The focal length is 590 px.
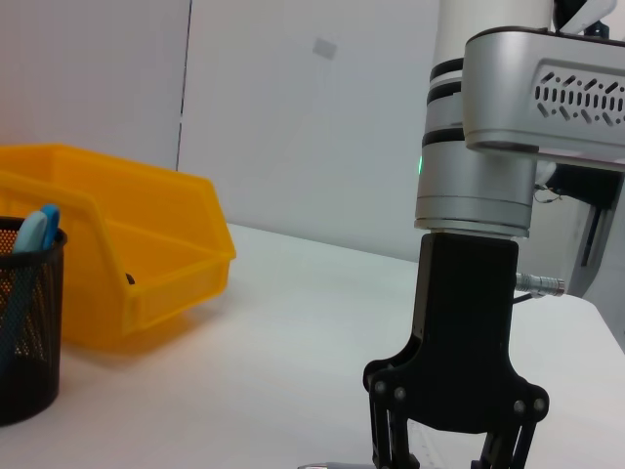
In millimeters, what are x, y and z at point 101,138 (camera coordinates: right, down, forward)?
(-239, -115, 699)

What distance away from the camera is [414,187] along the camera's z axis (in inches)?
32.19

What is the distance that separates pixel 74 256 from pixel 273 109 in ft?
1.538

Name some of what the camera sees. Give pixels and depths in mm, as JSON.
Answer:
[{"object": "pen holder", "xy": [25, 343], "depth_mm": 345}]

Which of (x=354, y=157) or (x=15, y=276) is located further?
(x=354, y=157)

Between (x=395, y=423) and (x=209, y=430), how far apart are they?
16.5cm

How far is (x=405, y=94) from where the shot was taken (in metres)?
0.793

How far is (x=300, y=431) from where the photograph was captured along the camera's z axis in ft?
1.270

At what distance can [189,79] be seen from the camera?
2.802 ft

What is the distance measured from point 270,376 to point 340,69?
0.490 meters

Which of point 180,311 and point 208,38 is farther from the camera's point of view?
point 208,38

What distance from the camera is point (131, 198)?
21.85 inches

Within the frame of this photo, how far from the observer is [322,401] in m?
0.429

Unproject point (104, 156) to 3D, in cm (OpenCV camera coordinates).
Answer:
(-19.0, -7.6, 56.6)

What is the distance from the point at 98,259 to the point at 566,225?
2.206m

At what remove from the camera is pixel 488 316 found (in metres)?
0.243

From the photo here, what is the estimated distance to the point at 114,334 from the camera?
42.5 cm

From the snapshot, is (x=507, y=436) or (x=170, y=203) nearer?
(x=507, y=436)
